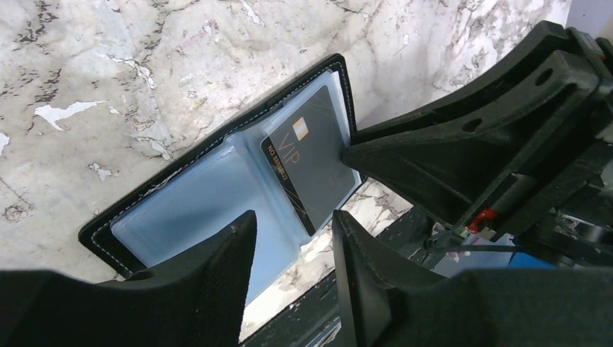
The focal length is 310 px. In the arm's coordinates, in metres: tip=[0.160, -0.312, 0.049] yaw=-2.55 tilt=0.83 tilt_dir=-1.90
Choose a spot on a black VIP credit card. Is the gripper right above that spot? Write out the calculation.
Black VIP credit card: pixel (303, 146)
Going straight down, the gripper lands at: (258, 194)
Error right in the picture ≈ 0.029 m
Error up in the picture ≈ 0.022 m
Picture right, in the arm's axes = (cos(yaw), sin(yaw)) = (cos(-2.55), sin(-2.55)) = (-0.830, -0.558)
Picture up, in the arm's axes = (-sin(yaw), cos(yaw)) = (0.558, -0.830)
Move = error right · picture right + error up · picture up = 0.029 · (-0.830, -0.558) + 0.022 · (0.558, -0.830) = (-0.012, -0.034) m
Target = tip + move = (0.160, -0.312) + (-0.012, -0.034) = (0.148, -0.346) m
Length of the move = √((-0.012)² + (-0.034)²) = 0.036 m
Lined up (within 0.02 m)? 0.036 ≥ 0.02, so no
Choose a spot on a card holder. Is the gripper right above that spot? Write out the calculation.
Card holder: pixel (228, 178)
Going straight down, the gripper lands at: (258, 194)
Error right in the picture ≈ -0.015 m
Error up in the picture ≈ 0.014 m
Picture right, in the arm's axes = (cos(yaw), sin(yaw)) = (cos(-2.55), sin(-2.55)) = (-0.830, -0.558)
Picture up, in the arm's axes = (-sin(yaw), cos(yaw)) = (0.558, -0.830)
Move = error right · picture right + error up · picture up = -0.015 · (-0.830, -0.558) + 0.014 · (0.558, -0.830) = (0.020, -0.003) m
Target = tip + move = (0.160, -0.312) + (0.020, -0.003) = (0.180, -0.315) m
Length of the move = √(0.020² + (-0.003)²) = 0.02022 m
Lined up (within 0.02 m)? 0.02022 ≥ 0.02, so no
